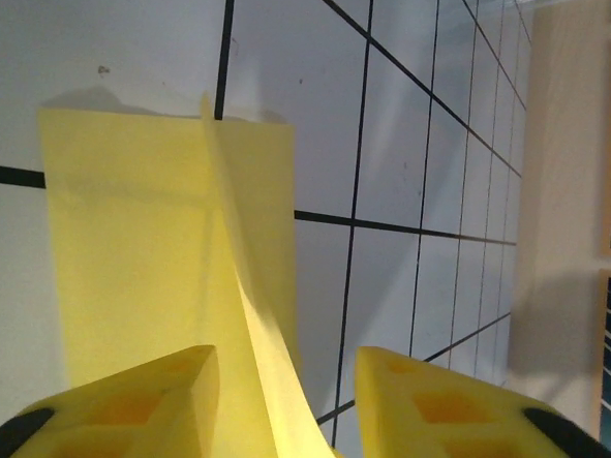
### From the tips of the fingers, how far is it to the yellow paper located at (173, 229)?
5.7 cm.

